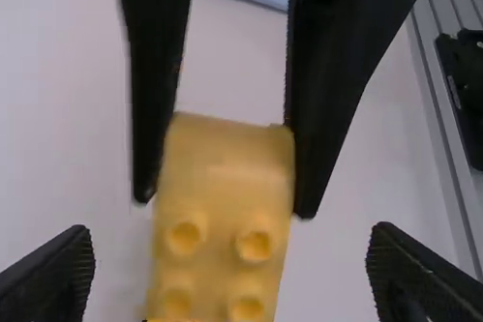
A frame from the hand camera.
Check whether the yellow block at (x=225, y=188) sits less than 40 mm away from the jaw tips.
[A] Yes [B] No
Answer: A
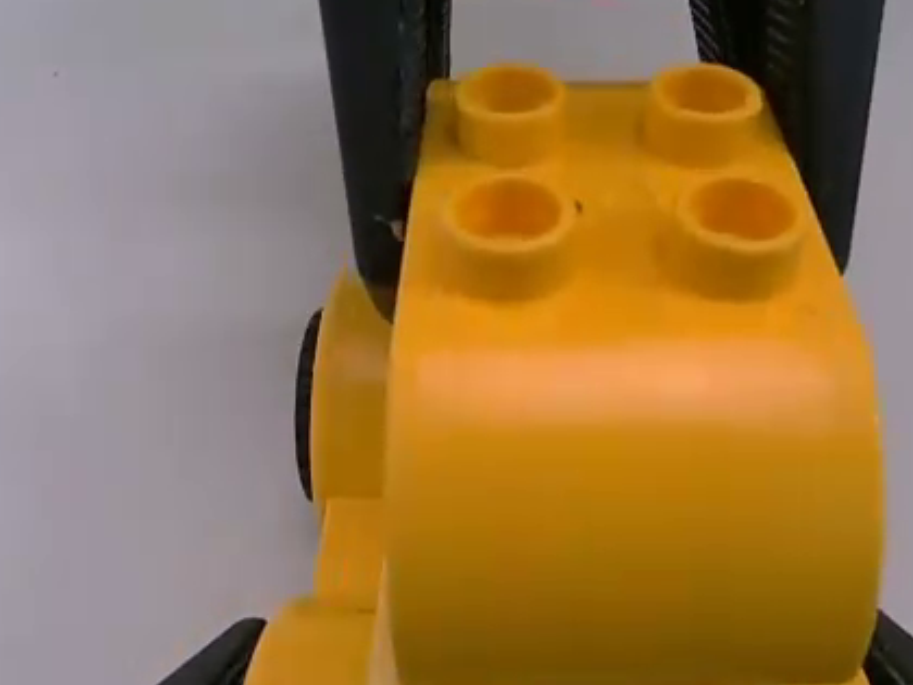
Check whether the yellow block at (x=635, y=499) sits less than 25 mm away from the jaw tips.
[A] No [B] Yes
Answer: A
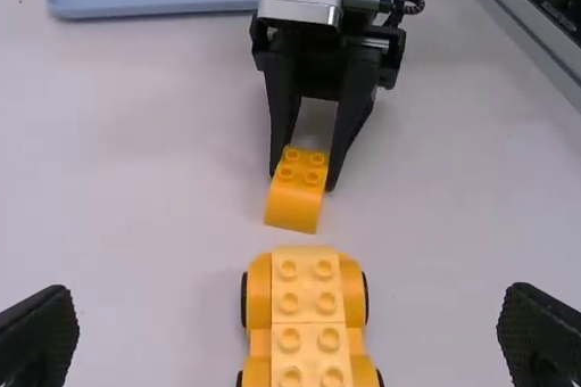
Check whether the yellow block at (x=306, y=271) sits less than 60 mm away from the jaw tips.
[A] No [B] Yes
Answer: A
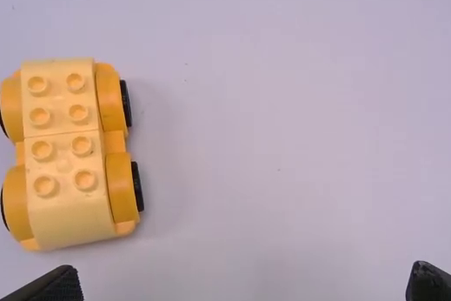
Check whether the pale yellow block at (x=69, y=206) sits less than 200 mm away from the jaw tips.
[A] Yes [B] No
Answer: A
